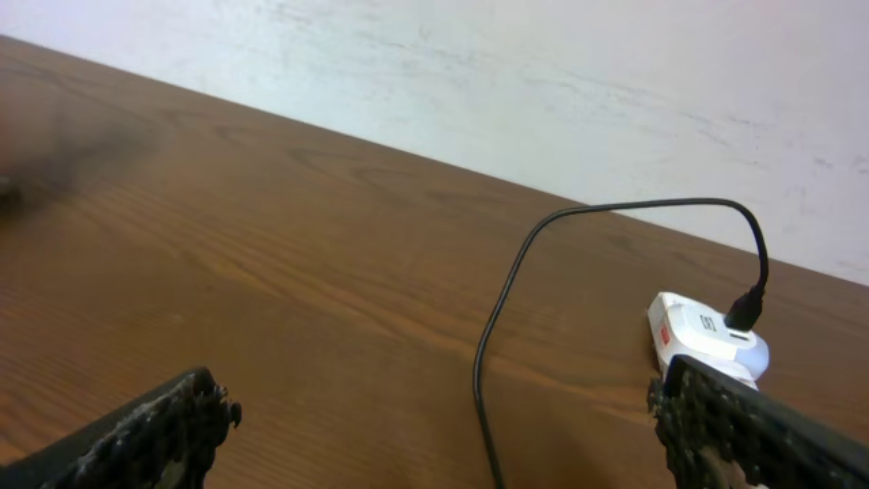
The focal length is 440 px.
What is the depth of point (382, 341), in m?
0.327
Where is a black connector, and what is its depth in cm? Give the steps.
Pixel: (747, 307)
Edge pixels: (733, 329), (761, 288)
Size in pixels = sqrt((761 - 733)**2 + (329 - 288)**2) = 50 px
True size ~ 3.6 cm
Depth = focal length * true size / size in pixels = 440 * 3.6 / 50 = 31.7 cm
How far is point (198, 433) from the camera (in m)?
0.080
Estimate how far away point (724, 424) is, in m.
0.074
